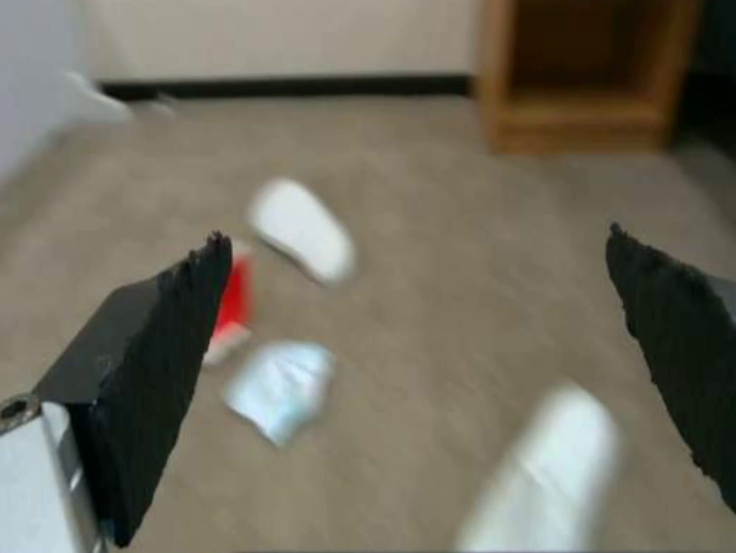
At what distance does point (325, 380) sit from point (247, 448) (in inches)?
4.84

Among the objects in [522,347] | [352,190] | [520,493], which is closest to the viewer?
[520,493]

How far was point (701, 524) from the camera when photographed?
19.61 inches

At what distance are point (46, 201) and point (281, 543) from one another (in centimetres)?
86.0

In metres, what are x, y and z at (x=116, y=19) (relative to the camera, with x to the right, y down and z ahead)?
(-0.704, -0.542, 1.289)

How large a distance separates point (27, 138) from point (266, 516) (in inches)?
40.39

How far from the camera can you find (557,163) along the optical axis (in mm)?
1041

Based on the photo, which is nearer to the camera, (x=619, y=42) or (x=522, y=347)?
(x=522, y=347)

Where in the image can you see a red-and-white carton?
(234, 306)

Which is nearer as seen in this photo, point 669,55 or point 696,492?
point 696,492

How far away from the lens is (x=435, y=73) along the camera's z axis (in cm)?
130.6

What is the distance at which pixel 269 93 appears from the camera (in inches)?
53.44

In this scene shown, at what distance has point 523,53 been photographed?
122.6 centimetres

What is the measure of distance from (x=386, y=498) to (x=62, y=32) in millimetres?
1286

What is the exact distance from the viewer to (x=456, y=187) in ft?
3.235

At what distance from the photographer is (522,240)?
85.4 cm

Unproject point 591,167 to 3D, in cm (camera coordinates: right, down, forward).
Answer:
(51.0, -18.7, 102.1)

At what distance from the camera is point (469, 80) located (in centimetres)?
130.3
